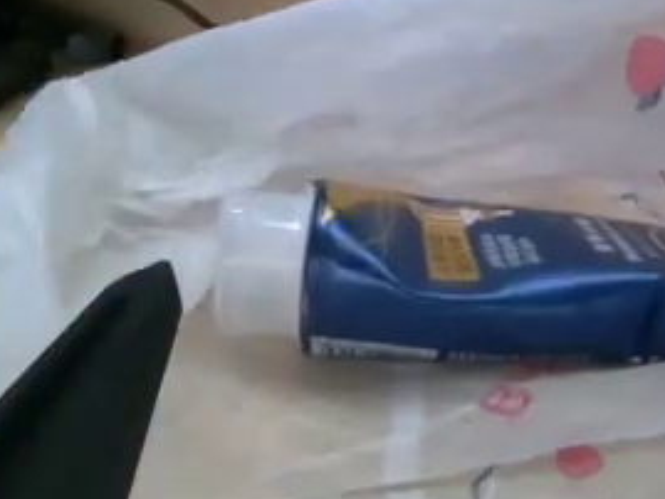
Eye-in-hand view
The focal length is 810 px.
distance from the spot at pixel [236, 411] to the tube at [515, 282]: 9.3 cm
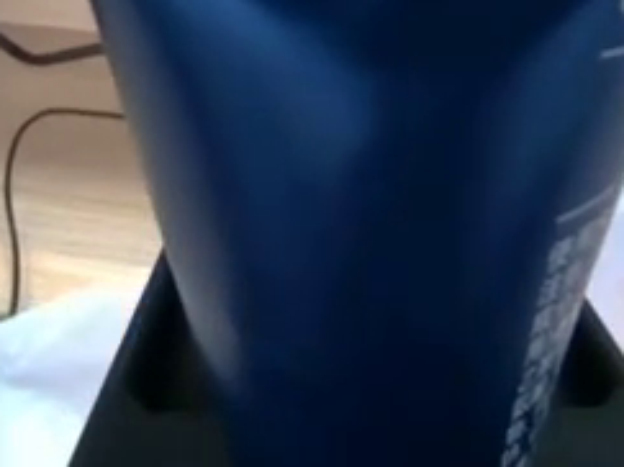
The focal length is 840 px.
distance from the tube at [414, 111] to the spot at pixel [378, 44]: 0.4 cm
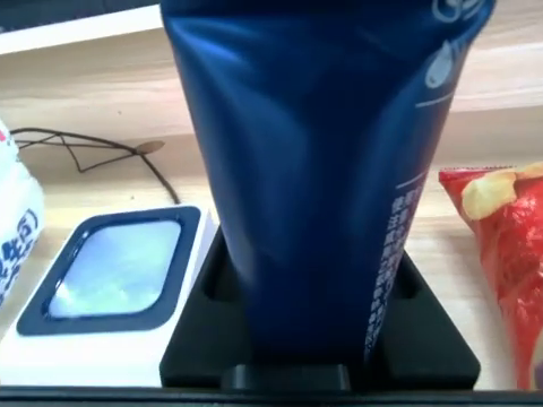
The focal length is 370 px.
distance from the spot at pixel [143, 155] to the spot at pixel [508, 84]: 45.2 cm
